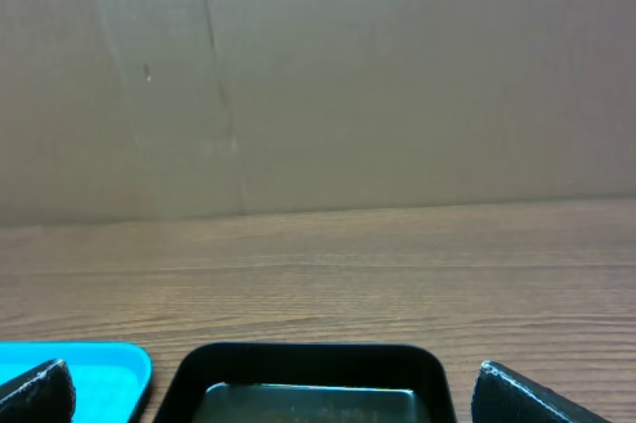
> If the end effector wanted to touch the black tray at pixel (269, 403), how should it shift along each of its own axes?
0.002m to the left, then 0.180m down, then 0.162m forward
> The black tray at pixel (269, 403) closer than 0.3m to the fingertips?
yep
